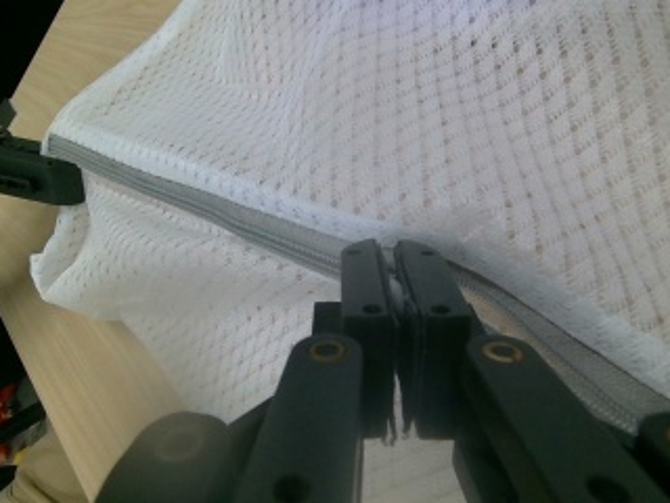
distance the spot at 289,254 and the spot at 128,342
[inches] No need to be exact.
about 5 inches
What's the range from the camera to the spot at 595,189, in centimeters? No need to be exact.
about 11 centimeters
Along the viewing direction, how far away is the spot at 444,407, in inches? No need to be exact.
about 3 inches
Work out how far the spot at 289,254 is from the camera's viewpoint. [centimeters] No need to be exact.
about 15 centimeters
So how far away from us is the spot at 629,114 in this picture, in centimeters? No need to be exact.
about 12 centimeters
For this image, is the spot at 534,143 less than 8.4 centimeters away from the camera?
no
